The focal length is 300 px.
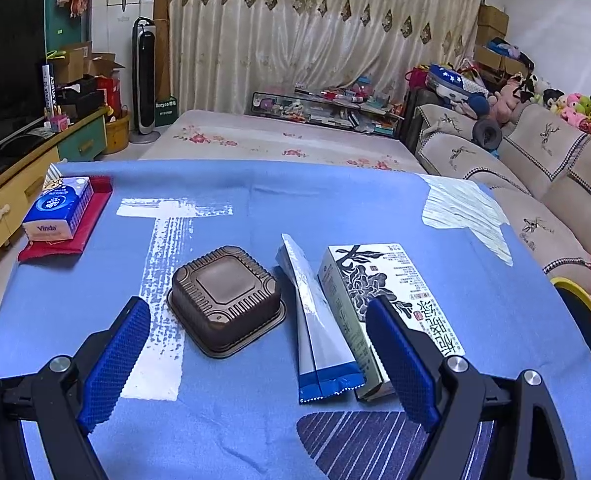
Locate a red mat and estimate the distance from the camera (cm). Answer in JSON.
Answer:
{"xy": [84, 228], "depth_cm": 23.2}

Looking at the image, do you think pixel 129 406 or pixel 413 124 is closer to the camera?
pixel 129 406

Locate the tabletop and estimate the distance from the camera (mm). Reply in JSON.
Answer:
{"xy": [307, 203], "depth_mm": 323}

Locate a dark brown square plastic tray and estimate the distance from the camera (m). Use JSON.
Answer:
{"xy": [227, 299], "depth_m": 0.183}

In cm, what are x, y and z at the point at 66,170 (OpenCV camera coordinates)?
(-25.6, -7.6, 26.5)

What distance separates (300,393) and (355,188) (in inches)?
9.73

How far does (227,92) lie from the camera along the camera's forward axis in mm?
2448

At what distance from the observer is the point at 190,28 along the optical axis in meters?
2.040

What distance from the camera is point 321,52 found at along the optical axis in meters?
2.315

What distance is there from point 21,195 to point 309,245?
4.843ft

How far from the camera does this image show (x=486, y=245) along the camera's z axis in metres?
0.335

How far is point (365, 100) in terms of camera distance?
2361 millimetres

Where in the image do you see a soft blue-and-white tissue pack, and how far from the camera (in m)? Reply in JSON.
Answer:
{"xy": [58, 209], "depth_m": 0.208}

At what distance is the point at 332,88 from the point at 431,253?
2.565 metres

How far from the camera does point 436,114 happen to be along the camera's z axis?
186.0 cm

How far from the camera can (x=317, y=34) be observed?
2.201m

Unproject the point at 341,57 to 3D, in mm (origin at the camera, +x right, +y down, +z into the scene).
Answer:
(454, -1599, 2342)

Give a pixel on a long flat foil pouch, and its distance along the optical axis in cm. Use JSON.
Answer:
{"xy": [317, 331], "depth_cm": 18.5}

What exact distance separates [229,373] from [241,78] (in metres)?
2.704

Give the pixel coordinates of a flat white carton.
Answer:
(385, 291)

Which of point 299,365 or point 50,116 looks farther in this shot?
point 50,116

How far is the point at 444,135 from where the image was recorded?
1.759 m

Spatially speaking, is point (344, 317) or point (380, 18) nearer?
point (344, 317)
